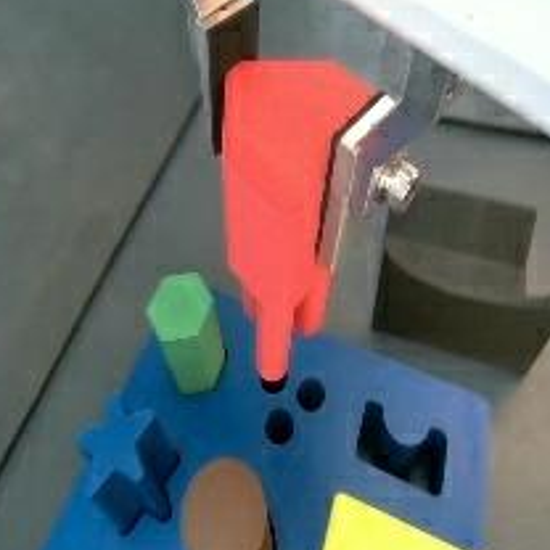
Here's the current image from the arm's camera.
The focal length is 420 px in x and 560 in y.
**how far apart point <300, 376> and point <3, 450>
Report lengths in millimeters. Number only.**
235

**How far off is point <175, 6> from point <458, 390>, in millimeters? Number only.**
464

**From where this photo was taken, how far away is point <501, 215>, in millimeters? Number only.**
366

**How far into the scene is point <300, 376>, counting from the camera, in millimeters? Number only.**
282

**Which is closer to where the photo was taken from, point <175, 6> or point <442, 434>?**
point <442, 434>

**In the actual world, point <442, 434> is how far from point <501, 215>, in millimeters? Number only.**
179

